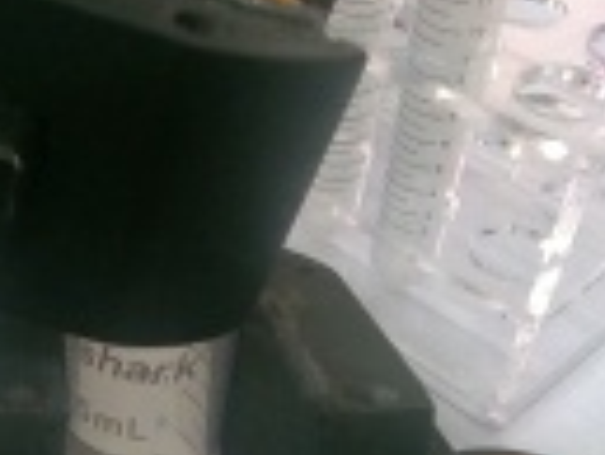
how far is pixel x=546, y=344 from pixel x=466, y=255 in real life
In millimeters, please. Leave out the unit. 35
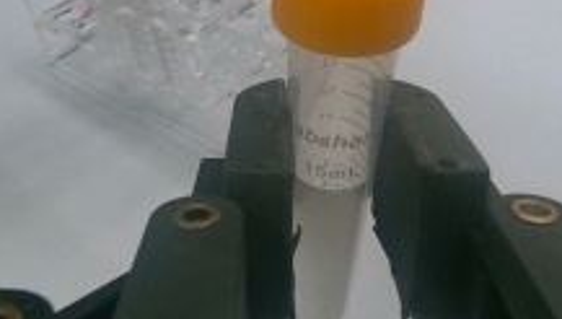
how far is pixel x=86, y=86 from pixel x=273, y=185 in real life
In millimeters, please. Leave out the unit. 294
